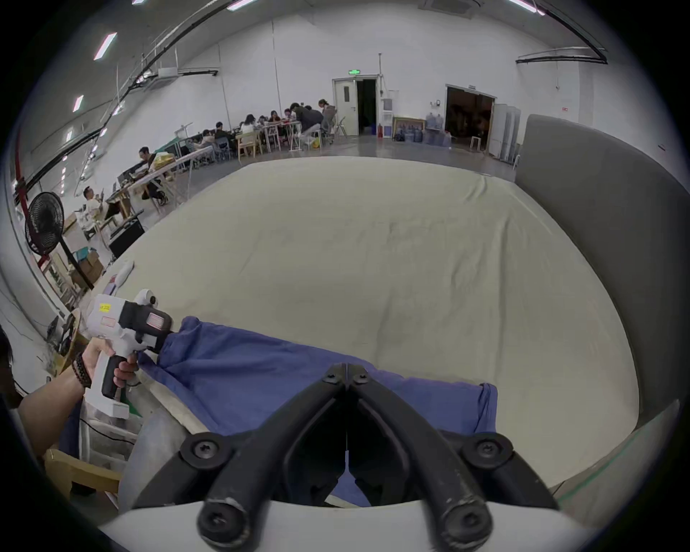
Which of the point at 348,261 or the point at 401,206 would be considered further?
the point at 401,206

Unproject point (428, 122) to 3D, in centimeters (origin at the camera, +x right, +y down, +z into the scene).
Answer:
(247.8, -457.8, 462.3)

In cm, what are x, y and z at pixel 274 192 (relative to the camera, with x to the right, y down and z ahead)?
(-29.9, -35.5, 78.7)

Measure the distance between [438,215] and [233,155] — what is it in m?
6.677

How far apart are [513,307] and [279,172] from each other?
1209 millimetres

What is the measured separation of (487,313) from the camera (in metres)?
0.315

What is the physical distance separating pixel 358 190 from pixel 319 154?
3842 millimetres

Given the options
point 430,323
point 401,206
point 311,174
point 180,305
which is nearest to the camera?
point 430,323

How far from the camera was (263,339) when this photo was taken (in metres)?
0.289

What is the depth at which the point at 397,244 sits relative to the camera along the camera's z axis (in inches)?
18.68

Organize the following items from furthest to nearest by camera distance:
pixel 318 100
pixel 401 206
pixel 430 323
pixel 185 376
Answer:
pixel 318 100 → pixel 401 206 → pixel 430 323 → pixel 185 376

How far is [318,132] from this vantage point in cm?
397.7

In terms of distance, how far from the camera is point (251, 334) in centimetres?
29.2

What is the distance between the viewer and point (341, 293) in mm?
374

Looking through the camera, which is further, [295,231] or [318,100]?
[318,100]

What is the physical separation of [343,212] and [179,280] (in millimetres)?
513

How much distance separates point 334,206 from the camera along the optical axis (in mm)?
636

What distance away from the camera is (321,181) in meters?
0.841

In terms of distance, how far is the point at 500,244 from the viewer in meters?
0.464

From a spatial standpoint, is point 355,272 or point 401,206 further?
point 401,206

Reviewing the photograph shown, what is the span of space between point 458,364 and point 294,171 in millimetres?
1120

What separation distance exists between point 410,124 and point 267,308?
6.696m

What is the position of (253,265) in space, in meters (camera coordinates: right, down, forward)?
(-0.214, -0.025, 0.448)
